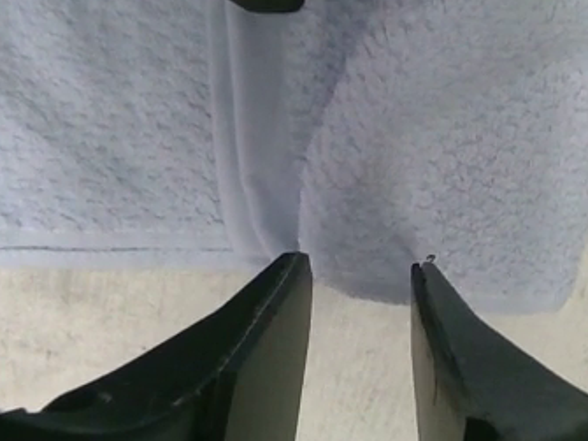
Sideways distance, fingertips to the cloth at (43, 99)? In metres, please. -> 0.077 metres left
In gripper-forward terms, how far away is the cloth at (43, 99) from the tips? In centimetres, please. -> 4.0 centimetres
